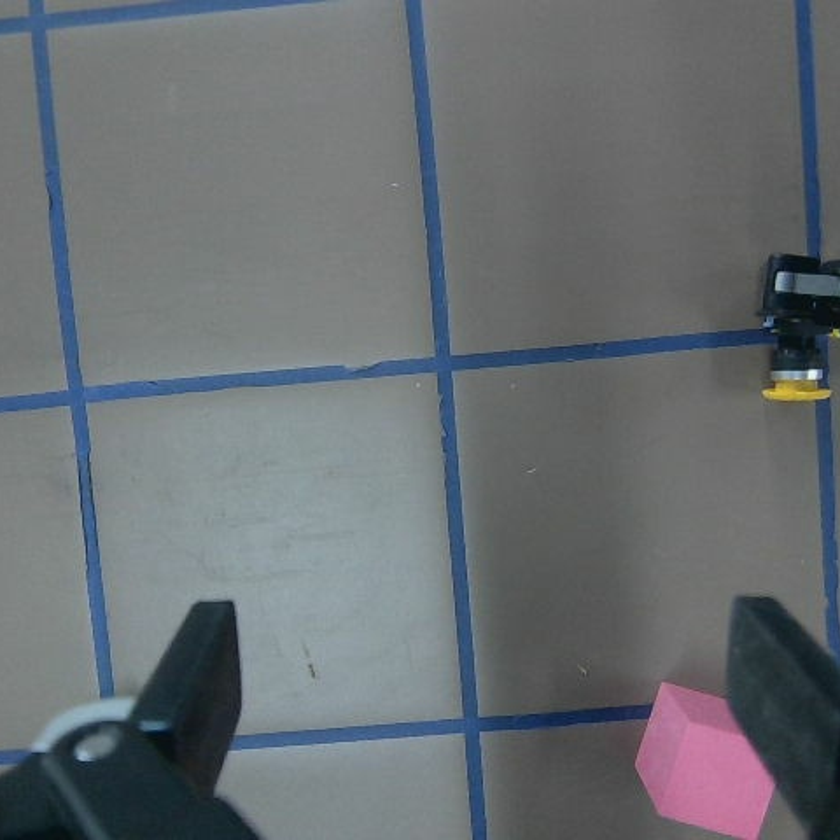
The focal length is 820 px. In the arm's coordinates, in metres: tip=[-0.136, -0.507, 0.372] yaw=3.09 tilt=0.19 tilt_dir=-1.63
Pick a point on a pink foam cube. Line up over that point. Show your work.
Pink foam cube: pixel (702, 774)
Where the gripper would land: (456, 465)
Error right in the picture ≈ 0.140 m
Error up in the picture ≈ -0.179 m
Picture right, in the arm's axes = (cos(yaw), sin(yaw)) = (cos(3.09), sin(3.09)) = (-0.999, 0.052)
Picture up, in the arm's axes = (-sin(yaw), cos(yaw)) = (-0.052, -0.999)
Move = error right · picture right + error up · picture up = 0.140 · (-0.999, 0.052) + (-0.179) · (-0.052, -0.999) = (-0.131, 0.186) m
Target = tip + move = (-0.136, -0.507) + (-0.131, 0.186) = (-0.267, -0.321) m
Distance to move = √((-0.131)² + 0.186²) = 0.228 m
Lined up before the move (within 0.02 m)? 0.228 ≥ 0.02, so no
